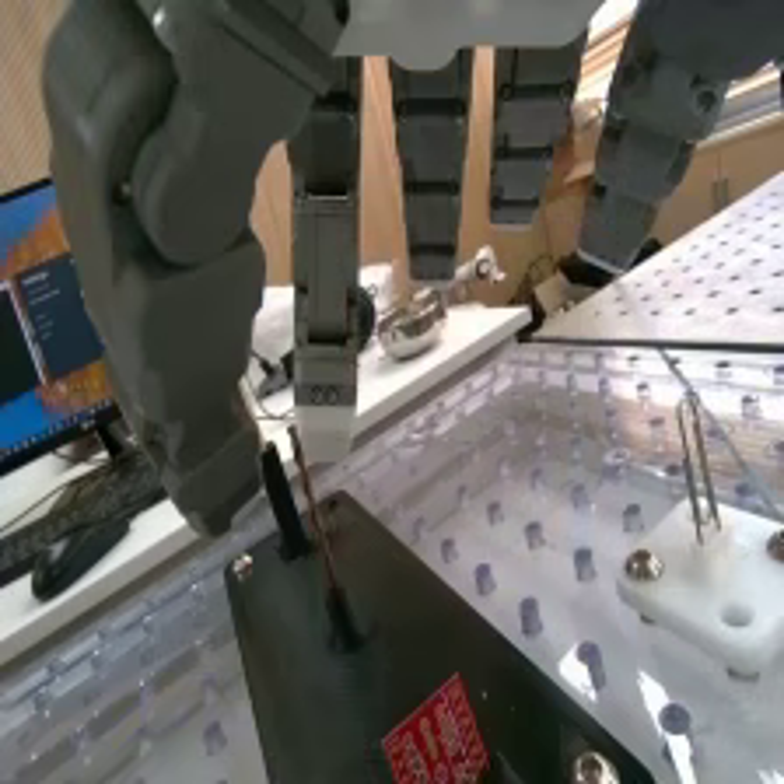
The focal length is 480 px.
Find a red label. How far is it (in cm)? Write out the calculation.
Location: (439, 733)
Opposite edges: (388, 754), (474, 725)
Size in pixels = sqrt((474 - 388)^2 + (754 - 725)^2) = 91 px
Physical size: about 1.9 cm
Distance = focal length * physical size / size in pixels = 480 * 1.9 / 91 = 10.0 cm
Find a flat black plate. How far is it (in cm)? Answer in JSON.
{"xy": [281, 652], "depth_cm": 16.6}
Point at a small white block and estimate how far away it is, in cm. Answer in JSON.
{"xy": [680, 603], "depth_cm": 12.2}
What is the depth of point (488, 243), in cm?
312.8
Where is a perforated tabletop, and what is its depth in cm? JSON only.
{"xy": [523, 526], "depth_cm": 18.8}
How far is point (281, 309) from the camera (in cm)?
99.8
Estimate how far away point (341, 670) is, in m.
0.148
